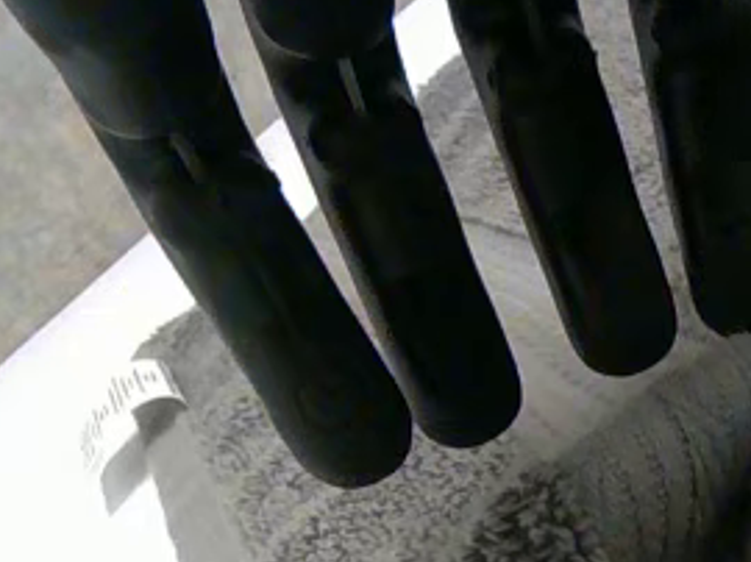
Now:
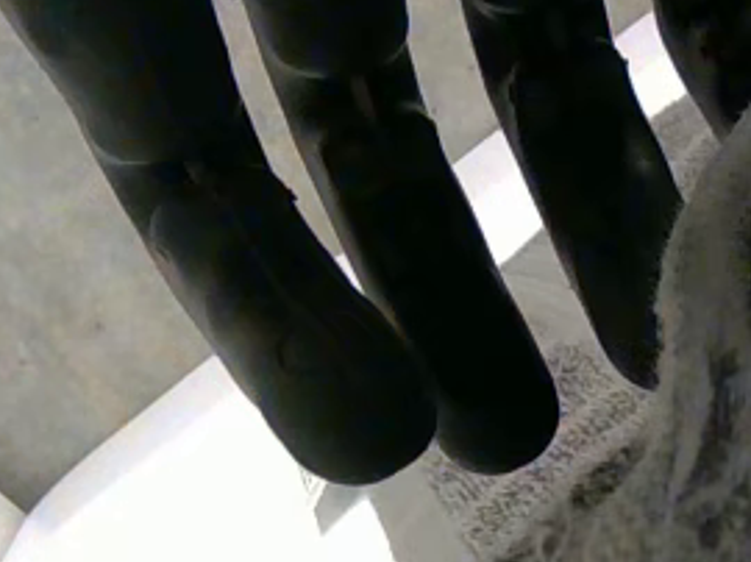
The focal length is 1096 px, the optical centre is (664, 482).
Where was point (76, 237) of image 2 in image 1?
out of view
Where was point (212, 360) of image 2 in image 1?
[15, 355]
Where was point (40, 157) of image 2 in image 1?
out of view
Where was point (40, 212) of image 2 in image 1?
out of view
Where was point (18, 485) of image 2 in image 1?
out of view
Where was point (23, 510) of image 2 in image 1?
out of view
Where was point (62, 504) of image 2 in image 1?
out of view
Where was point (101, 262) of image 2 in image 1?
out of view
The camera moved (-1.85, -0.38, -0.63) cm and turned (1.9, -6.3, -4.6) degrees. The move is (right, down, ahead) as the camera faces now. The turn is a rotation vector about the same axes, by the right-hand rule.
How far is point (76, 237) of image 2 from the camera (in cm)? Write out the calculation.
Same point in image 1: out of view, so can't triangulate
Depth ≈ 65.1 cm
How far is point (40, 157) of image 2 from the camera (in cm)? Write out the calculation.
Same point in image 1: out of view, so can't triangulate
Depth ≈ 63.0 cm
